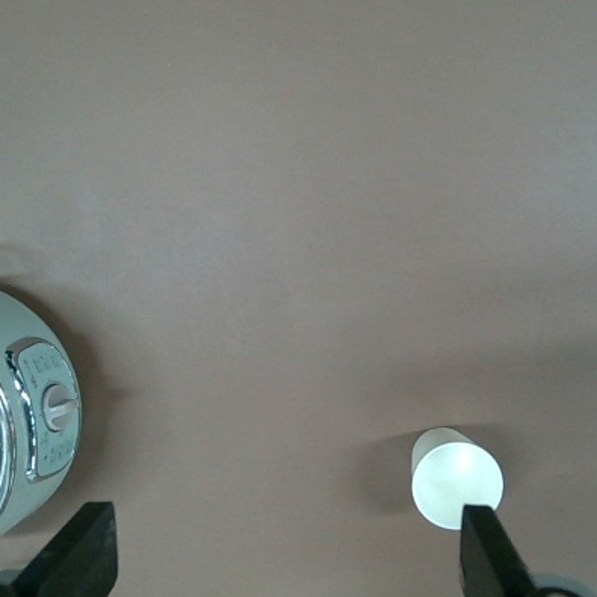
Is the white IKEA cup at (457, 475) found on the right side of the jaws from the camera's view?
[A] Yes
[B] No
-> A
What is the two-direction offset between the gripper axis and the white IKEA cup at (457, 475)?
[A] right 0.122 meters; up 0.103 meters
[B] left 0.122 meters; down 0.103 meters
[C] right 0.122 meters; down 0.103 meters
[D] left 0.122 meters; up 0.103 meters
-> C
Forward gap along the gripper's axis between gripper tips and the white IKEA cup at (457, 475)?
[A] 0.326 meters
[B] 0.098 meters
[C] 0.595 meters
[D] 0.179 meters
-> A
